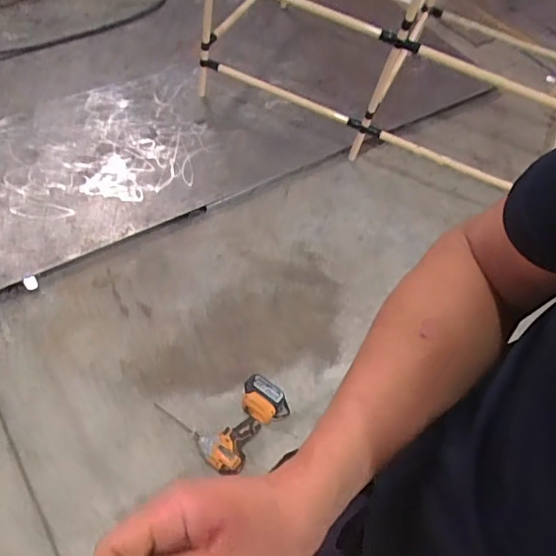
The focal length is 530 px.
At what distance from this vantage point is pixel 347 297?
1676 mm

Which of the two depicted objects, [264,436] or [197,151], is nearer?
[264,436]

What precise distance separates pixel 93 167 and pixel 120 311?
2.287 ft

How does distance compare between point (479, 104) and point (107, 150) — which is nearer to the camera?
point (107, 150)

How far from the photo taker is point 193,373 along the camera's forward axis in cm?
150.7

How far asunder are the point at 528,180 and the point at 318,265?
1.39 metres

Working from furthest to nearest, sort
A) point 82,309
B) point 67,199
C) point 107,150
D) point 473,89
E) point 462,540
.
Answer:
point 473,89 > point 107,150 > point 67,199 > point 82,309 > point 462,540

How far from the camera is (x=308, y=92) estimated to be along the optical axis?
7.709ft

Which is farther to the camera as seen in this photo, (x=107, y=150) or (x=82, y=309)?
(x=107, y=150)

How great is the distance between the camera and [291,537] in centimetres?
29.3

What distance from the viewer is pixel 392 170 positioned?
7.097 ft

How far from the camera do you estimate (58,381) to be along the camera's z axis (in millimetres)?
1426

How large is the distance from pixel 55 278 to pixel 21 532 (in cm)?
73.2

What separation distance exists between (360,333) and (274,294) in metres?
0.30

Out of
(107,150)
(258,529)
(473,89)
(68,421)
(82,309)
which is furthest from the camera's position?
(473,89)

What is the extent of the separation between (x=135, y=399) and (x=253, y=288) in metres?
0.51

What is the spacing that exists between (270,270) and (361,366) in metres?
1.35

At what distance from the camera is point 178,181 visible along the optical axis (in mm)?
1911

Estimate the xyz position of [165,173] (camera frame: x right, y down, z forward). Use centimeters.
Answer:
(-42.2, -39.0, 194.5)

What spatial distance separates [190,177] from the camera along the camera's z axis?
1921mm

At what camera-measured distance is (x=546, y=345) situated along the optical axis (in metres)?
0.29

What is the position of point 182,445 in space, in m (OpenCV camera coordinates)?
(-0.241, 0.424, 1.322)

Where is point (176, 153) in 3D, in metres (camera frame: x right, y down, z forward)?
(-0.390, -0.476, 2.001)
